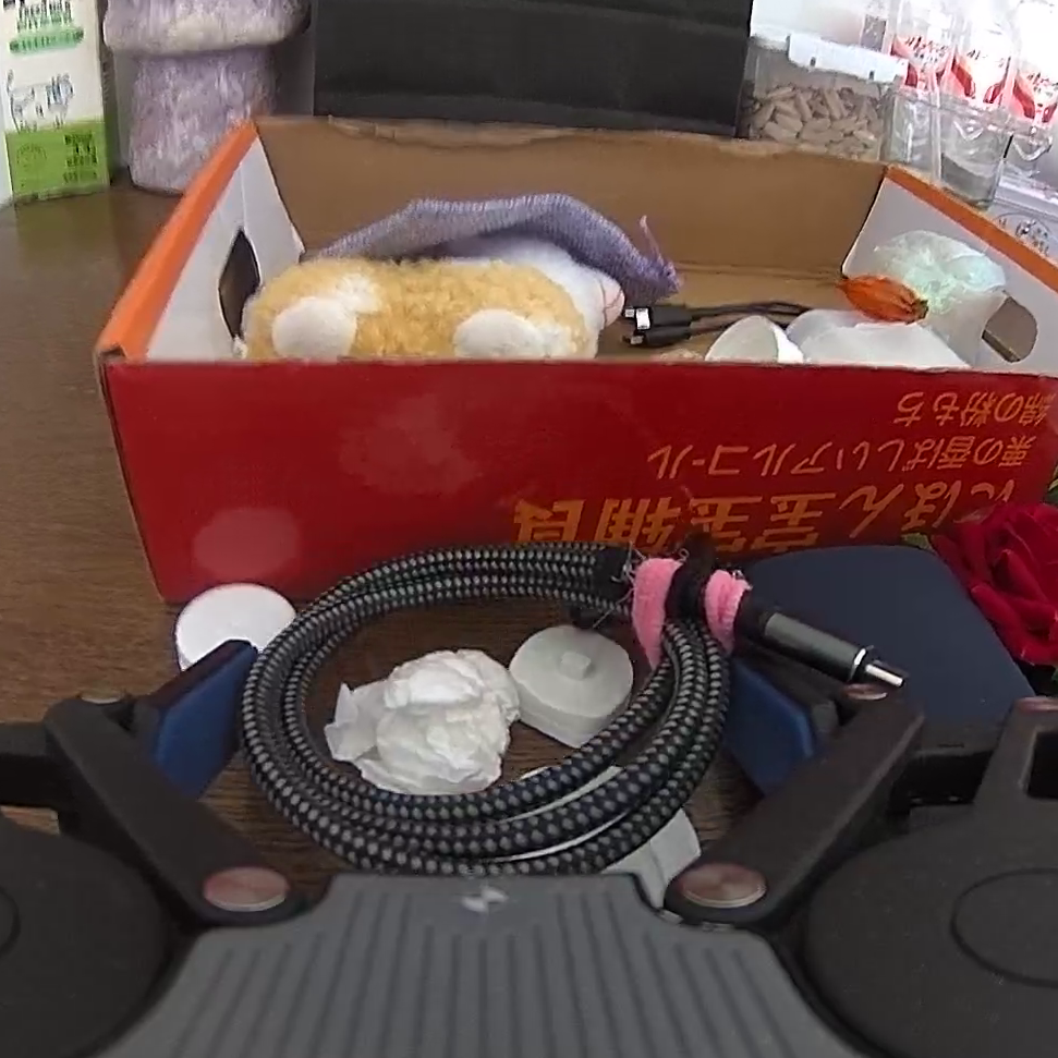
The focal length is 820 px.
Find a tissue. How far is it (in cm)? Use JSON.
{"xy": [429, 727], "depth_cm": 14.7}
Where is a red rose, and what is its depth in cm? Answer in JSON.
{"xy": [1029, 564], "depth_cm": 17.4}
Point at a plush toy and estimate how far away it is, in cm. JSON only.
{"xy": [502, 299], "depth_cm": 21.3}
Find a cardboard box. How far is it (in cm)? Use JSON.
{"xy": [290, 475], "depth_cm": 17.0}
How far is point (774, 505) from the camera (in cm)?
19.4
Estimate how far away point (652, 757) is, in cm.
11.3
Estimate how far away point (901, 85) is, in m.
0.476
